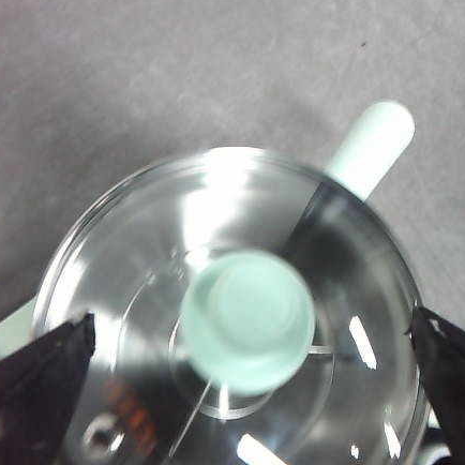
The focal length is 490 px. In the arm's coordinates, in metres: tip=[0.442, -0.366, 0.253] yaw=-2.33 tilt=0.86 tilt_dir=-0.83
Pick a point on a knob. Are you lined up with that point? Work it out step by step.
Knob: pixel (248, 320)
Going straight down, the gripper lands at: (245, 360)
Error right in the image ~ 0.000 m
Error up in the image ~ 0.009 m
Image right, in the arm's axes = (cos(yaw), sin(yaw)) = (cos(-2.33), sin(-2.33)) = (-0.688, -0.725)
Image up, in the arm's axes = (-sin(yaw), cos(yaw)) = (0.725, -0.688)
Move = error right * image right + error up * image up = 0.000 * (-0.688, -0.725) + 0.009 * (0.725, -0.688) = (0.007, -0.006) m
New position = tip + move = (0.442, -0.366) + (0.007, -0.006) = (0.449, -0.372) m
Distance to move = sqrt(0.007**2 + (-0.006)**2) = 0.009 m
Lined up (within 0.02 m)? 0.009 < 0.02, so yes
